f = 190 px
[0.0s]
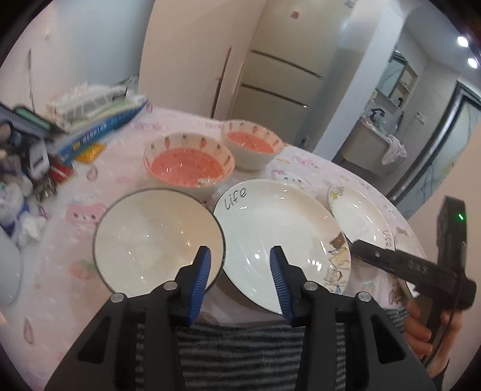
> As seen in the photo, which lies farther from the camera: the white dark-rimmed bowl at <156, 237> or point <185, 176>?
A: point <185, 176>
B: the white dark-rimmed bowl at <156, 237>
A: point <185, 176>
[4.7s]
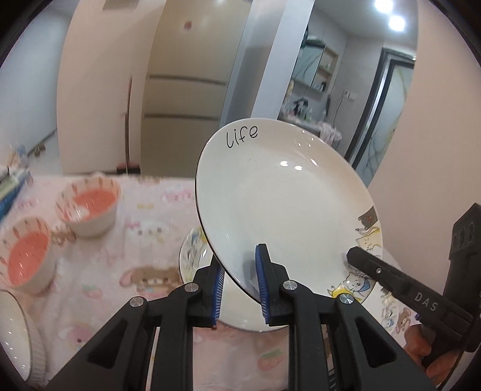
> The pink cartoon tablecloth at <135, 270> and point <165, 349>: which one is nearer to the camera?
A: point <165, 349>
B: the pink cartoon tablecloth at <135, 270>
A: point <165, 349>
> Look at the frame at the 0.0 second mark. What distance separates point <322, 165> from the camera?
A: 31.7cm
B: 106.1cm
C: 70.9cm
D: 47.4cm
D: 47.4cm
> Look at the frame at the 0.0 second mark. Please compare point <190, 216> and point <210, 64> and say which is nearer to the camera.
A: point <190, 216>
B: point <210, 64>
A: point <190, 216>
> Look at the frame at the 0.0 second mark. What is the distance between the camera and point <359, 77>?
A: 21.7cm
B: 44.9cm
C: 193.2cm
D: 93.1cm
D: 93.1cm
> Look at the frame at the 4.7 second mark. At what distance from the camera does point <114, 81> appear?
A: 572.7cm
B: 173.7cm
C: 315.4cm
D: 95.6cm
D: 95.6cm
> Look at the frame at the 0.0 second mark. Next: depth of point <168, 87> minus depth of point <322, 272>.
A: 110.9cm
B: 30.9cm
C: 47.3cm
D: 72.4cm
A: 110.9cm
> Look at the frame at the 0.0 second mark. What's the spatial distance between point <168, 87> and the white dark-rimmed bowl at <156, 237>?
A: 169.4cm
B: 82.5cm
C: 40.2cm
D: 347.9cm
A: 169.4cm
